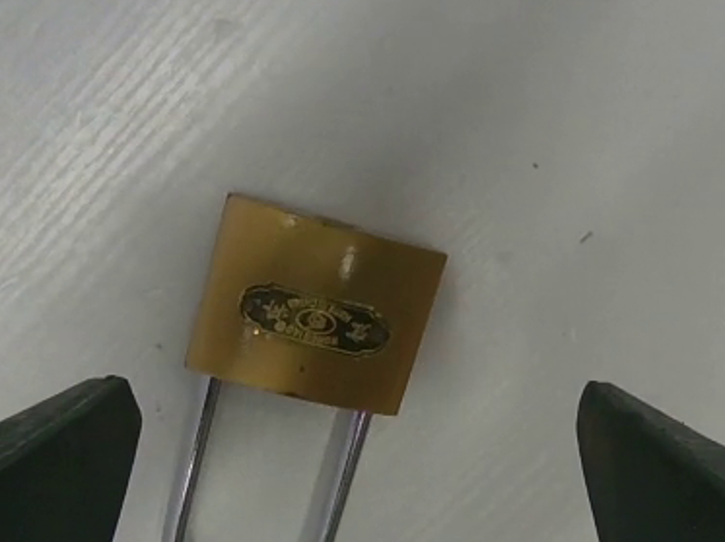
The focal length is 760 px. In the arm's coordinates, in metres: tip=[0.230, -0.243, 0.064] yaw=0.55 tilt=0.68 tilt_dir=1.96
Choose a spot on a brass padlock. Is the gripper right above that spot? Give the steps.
Brass padlock: pixel (315, 305)
Where the gripper would land: (339, 339)
Gap right in the image ≈ -0.006 m
Gap up in the image ≈ 0.008 m
Image right, in the arm's axes = (cos(yaw), sin(yaw)) = (cos(0.55), sin(0.55)) = (0.853, 0.523)
Image up, in the arm's axes = (-sin(yaw), cos(yaw)) = (-0.523, 0.853)
Move = gap right * image right + gap up * image up = -0.006 * (0.853, 0.523) + 0.008 * (-0.523, 0.853) = (-0.009, 0.004) m
New position = tip + move = (0.230, -0.243) + (-0.009, 0.004) = (0.221, -0.239) m
Distance to move = sqrt((-0.009)^2 + 0.004^2) = 0.010 m
Lined up (within 0.02 m)? 0.010 < 0.02, so yes
